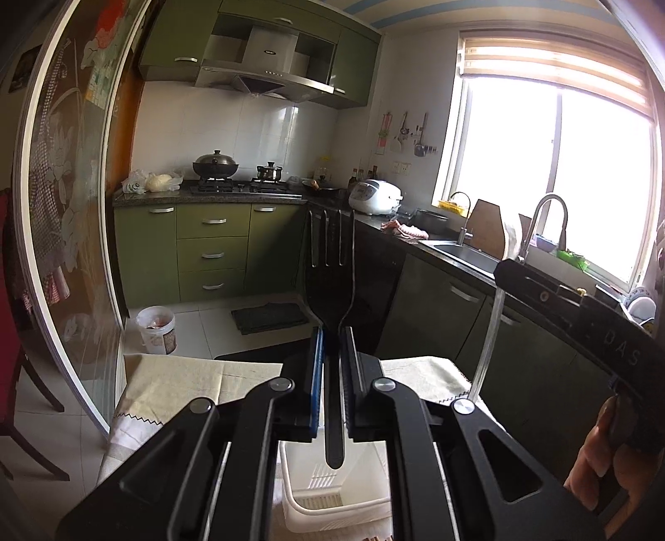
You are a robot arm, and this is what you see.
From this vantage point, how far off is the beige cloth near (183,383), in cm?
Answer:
I'd estimate 31.6 centimeters.
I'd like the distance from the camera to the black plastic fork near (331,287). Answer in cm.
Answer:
Depth: 12.9 centimeters.
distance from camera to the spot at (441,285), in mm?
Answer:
924 millimeters from the camera.
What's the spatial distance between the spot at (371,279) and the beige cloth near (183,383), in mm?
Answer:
I get 1036 millimeters.
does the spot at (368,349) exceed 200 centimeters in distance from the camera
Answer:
no
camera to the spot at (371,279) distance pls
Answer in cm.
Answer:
The camera is 125.0 centimeters from the spot at (371,279).
